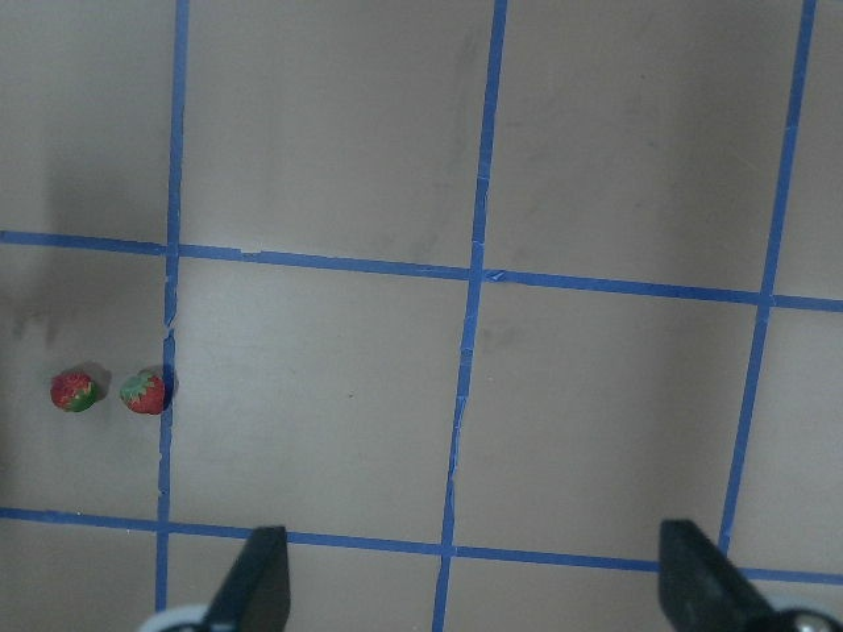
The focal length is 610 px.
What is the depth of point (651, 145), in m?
0.478
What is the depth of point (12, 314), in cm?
49.7
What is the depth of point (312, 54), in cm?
46.8
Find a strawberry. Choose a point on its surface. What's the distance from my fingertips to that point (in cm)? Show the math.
Where the fingertips would meet: at (469, 538), depth ~ 16.0 cm
Strawberry: at (141, 394), depth ~ 47.8 cm
Forward = object depth - fingertip depth = 47.8 - 16.0 = 31.8 cm
Right of the fingertips ~ -23.2 cm
Down from the fingertips ~ 0.2 cm
Straight-line distance = sqrt(forward**2 + right**2 + down**2) = sqrt(31.8**2 + (-23.2)**2 + 0.2**2) = 39.4 cm
